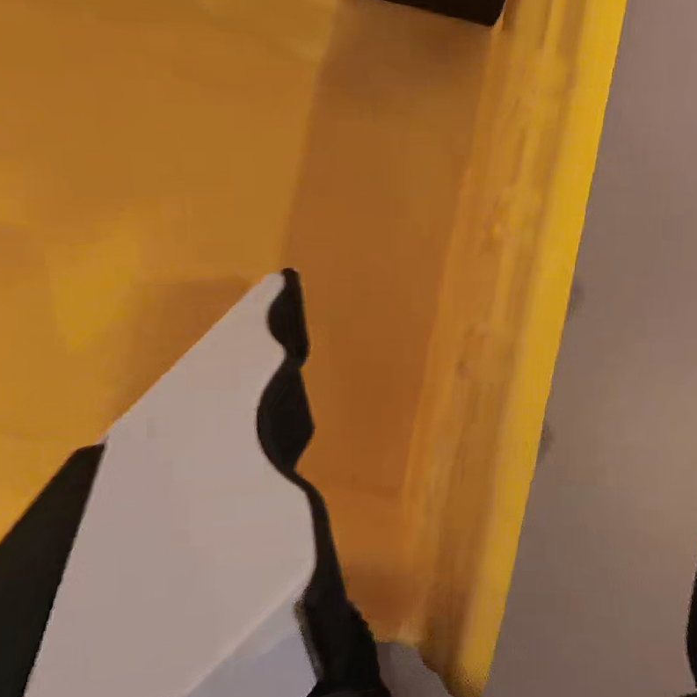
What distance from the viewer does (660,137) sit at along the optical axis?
0.615 ft

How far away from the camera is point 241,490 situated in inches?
3.50

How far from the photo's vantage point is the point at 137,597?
79 mm

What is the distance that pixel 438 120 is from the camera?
19.3cm

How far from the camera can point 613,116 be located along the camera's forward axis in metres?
0.190
